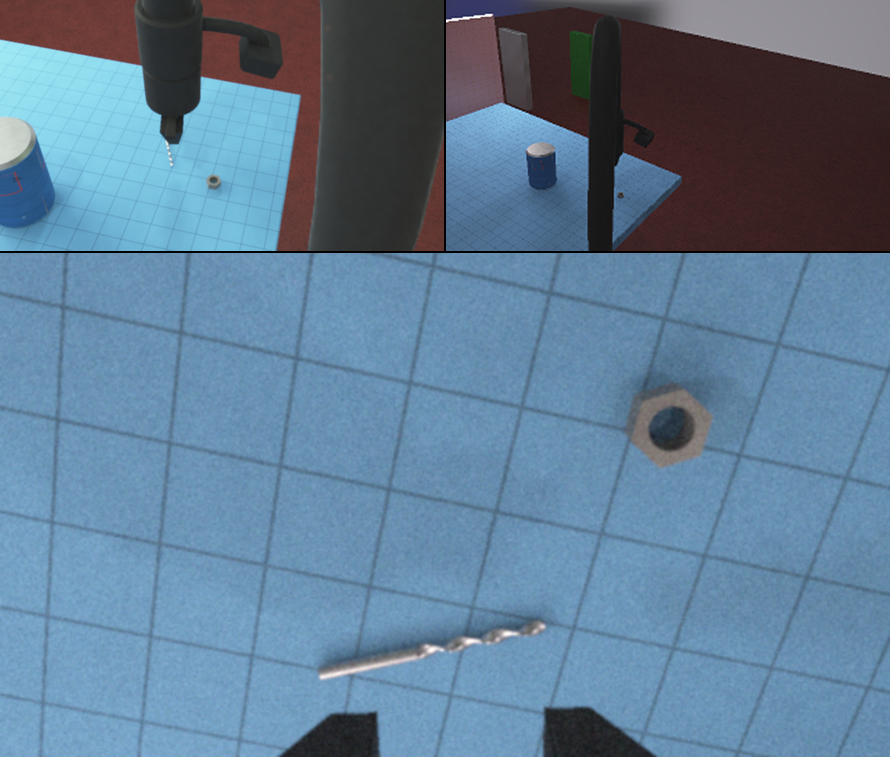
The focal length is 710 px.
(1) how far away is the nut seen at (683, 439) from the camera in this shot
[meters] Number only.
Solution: 0.158
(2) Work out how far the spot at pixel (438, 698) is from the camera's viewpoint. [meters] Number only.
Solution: 0.190
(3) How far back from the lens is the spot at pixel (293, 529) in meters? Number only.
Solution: 0.175
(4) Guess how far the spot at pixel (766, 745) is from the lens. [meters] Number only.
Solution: 0.191
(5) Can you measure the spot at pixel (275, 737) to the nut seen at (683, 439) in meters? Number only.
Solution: 0.132
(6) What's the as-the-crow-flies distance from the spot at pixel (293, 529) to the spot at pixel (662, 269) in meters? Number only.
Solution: 0.105
